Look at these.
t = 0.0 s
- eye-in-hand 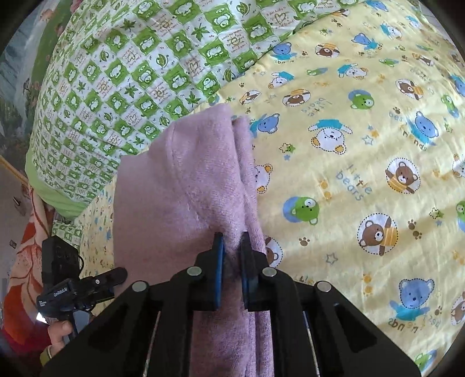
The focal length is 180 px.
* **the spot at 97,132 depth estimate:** 29.1 cm
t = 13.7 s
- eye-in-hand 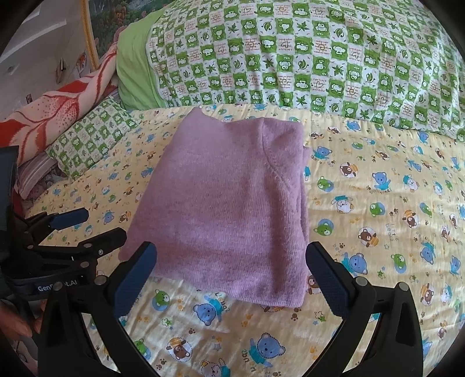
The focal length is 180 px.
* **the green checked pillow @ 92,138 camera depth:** 45.8 cm
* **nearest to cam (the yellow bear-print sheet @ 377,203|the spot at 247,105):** The yellow bear-print sheet @ 377,203
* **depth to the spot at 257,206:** 17.8 cm
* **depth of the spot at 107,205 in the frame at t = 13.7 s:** 31.9 cm
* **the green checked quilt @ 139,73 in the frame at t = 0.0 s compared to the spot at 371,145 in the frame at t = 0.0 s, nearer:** The spot at 371,145 in the frame at t = 0.0 s
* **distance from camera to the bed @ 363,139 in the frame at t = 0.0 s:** 10.5 cm
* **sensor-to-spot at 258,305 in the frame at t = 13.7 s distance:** 15.7 cm
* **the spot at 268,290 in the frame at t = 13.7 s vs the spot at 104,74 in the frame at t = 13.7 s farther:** The spot at 104,74 in the frame at t = 13.7 s
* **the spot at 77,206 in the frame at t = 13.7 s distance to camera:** 34.2 cm
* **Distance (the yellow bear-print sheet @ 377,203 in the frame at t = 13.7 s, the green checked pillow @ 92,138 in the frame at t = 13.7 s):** 76.2 cm
